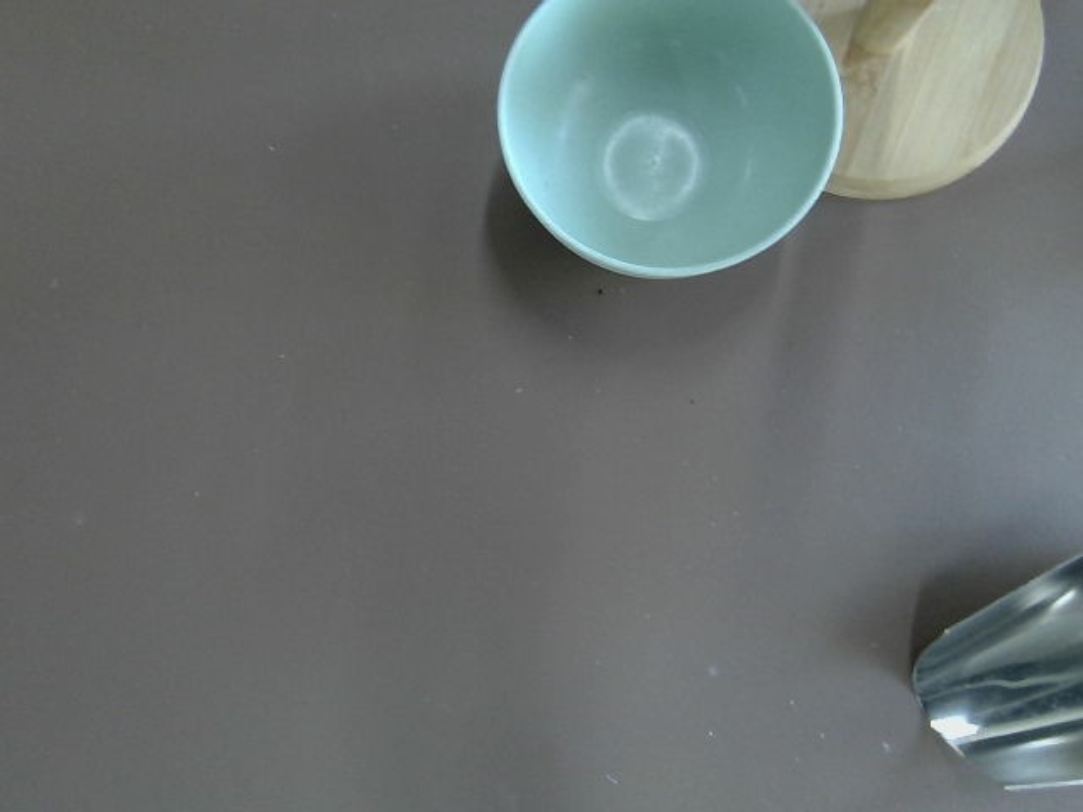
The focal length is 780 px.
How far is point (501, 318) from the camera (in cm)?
35.9
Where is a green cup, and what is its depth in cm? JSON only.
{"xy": [670, 127], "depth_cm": 35.8}
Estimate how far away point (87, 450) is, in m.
0.358
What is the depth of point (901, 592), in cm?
34.4
